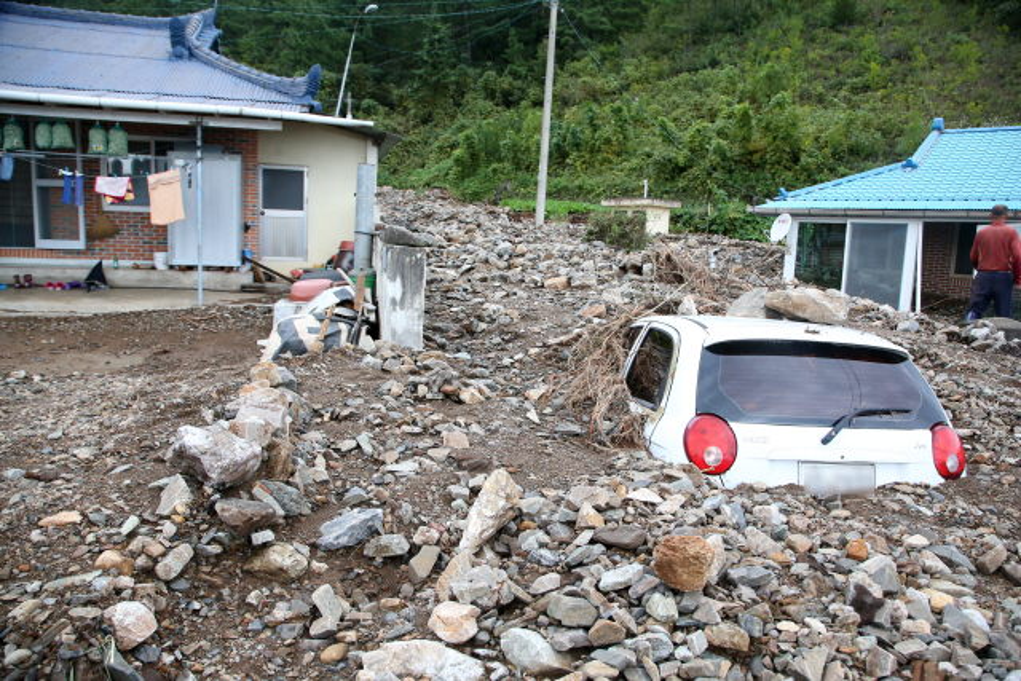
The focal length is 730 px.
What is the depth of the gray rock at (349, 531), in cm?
339.0
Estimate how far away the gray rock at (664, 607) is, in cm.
265.7
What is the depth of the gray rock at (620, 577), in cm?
280.7
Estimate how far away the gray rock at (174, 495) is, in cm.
335.7
